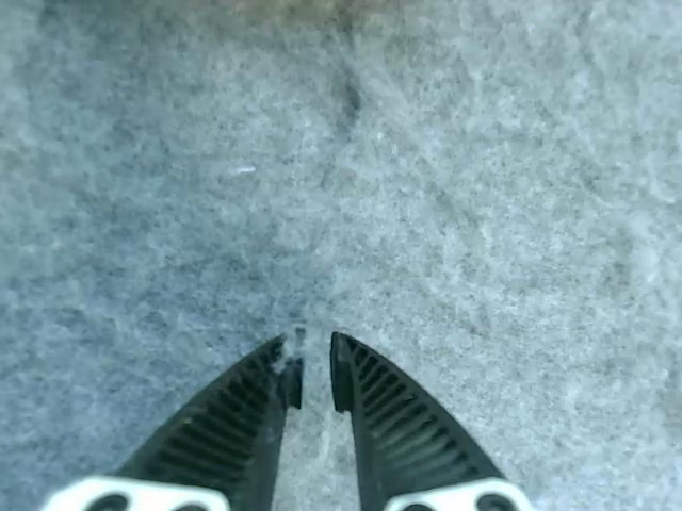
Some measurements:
the surface at column 100, row 145 camera depth - 129 millimeters
the surface at column 542, row 135 depth from viewpoint - 145 millimeters
depth at the surface at column 628, row 357 - 141 millimeters
depth at the surface at column 497, row 368 - 136 millimeters
range to the surface at column 231, row 89 - 135 millimeters
the surface at column 507, row 416 depth from viewpoint - 135 millimeters
the surface at column 404, row 312 camera depth - 134 millimeters
